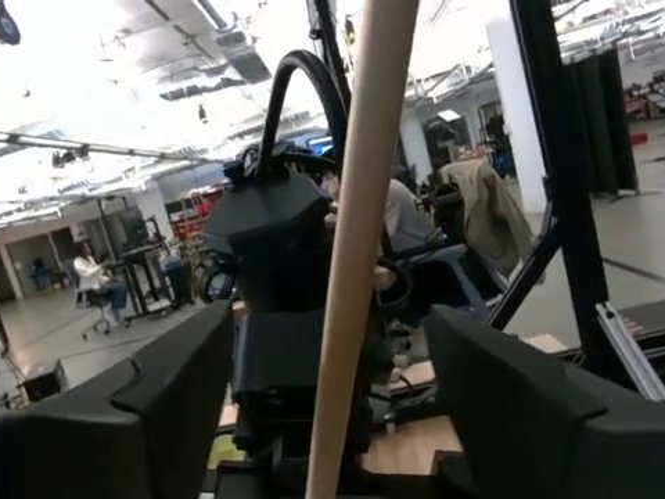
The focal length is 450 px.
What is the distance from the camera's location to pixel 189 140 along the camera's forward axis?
5102 millimetres

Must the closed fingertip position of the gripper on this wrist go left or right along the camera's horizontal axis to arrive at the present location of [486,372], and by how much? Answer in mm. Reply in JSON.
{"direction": "right", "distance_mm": 27}

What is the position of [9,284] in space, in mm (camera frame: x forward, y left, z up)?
(4616, 3569, -390)

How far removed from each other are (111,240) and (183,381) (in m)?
5.524

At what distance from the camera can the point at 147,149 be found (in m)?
5.059

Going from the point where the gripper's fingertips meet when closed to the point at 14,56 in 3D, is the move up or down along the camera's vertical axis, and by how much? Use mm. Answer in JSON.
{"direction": "up", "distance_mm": 1678}

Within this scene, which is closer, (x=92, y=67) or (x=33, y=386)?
(x=33, y=386)

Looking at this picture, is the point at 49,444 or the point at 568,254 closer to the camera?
the point at 49,444

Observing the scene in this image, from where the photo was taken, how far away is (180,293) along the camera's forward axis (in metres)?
5.084

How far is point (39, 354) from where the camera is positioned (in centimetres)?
430.7

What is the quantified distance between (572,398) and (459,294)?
2.402 m

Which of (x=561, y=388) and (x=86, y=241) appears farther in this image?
(x=86, y=241)

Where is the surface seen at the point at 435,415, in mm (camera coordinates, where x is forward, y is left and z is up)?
(691, -155, -251)

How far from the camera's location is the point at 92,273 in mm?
4910

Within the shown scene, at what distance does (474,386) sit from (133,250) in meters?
5.454

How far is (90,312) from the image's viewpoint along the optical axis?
4.884 m

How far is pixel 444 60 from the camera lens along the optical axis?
4.657 meters

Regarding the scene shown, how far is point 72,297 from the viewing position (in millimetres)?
4888

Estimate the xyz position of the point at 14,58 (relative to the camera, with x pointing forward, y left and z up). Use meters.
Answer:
(3.607, 2.733, 1.641)

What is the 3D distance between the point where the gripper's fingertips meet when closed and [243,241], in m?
0.115

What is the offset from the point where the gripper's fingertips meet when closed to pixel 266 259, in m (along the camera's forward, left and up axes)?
(0.109, 0.033, 0.015)

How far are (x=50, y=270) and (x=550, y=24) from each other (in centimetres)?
551.2

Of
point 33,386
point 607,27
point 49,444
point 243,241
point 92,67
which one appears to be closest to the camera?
point 49,444

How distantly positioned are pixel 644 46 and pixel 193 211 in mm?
5248

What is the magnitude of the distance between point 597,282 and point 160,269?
4.993 m

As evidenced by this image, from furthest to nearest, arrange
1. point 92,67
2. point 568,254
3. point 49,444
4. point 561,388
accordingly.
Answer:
point 92,67
point 568,254
point 561,388
point 49,444

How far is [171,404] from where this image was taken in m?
0.062
